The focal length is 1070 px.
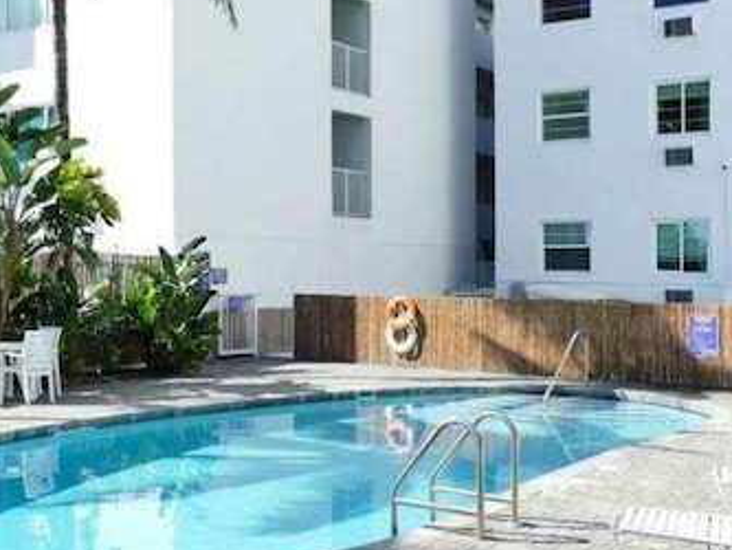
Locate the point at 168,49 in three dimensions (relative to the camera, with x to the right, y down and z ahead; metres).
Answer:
(-3.94, -4.49, 20.87)

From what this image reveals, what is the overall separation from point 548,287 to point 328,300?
7.23m

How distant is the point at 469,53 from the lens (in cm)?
2982

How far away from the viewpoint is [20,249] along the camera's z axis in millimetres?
16046

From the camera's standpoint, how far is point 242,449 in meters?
13.2

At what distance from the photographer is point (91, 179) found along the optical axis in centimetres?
1653

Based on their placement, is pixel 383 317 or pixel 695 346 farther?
pixel 383 317

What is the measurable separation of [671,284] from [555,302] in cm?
687

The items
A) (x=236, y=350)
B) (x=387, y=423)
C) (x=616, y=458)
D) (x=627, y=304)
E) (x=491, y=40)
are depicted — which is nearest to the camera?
(x=616, y=458)

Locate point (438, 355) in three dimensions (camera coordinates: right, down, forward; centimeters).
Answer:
(135, 150, 2023)

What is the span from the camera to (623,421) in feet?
51.2

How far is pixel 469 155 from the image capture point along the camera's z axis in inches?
1180

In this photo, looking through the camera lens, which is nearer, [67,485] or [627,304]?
[67,485]

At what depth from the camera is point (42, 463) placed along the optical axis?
38.7ft

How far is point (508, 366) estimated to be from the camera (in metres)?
19.5

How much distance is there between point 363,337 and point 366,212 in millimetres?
5682

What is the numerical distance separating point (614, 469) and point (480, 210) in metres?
21.6

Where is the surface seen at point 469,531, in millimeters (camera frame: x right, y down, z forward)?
(722, 1798, 7660)

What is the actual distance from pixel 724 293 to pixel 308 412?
11.9 metres

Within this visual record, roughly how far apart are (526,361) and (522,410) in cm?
293

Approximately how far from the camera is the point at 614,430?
1502 centimetres

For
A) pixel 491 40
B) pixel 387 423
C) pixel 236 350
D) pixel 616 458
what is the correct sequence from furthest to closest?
1. pixel 491 40
2. pixel 236 350
3. pixel 387 423
4. pixel 616 458

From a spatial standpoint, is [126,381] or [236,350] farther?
[236,350]
